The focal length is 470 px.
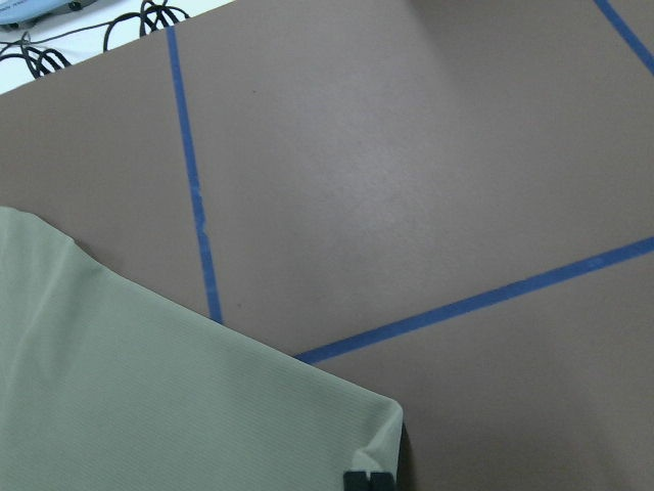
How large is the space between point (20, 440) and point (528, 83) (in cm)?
51.0

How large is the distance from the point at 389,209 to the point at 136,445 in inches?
10.55

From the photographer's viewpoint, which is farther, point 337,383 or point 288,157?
point 288,157

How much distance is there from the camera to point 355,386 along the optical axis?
0.34 m

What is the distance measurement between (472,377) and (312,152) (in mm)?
232

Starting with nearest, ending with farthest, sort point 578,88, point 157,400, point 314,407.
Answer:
point 314,407 → point 157,400 → point 578,88

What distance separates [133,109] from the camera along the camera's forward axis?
1.625 ft

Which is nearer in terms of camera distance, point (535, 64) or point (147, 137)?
point (535, 64)

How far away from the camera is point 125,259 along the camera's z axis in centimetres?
42.3

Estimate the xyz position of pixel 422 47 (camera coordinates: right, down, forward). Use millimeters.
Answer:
(89, -186, 448)

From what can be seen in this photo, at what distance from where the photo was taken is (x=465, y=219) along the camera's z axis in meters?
0.37

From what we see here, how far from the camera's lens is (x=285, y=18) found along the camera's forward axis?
1.644 ft

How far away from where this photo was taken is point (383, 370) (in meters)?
0.34

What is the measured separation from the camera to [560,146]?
0.38 m

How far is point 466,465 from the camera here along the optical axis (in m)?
0.31

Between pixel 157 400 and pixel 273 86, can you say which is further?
pixel 273 86

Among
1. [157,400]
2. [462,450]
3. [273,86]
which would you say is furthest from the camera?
[273,86]

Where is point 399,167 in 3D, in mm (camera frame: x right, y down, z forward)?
(60, -65, 403)

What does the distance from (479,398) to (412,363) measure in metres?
0.05

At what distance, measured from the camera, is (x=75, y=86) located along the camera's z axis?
1.734ft

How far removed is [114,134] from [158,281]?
0.595 feet

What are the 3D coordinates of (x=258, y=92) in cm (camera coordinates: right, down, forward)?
(-7.0, -15.0, 46.8)
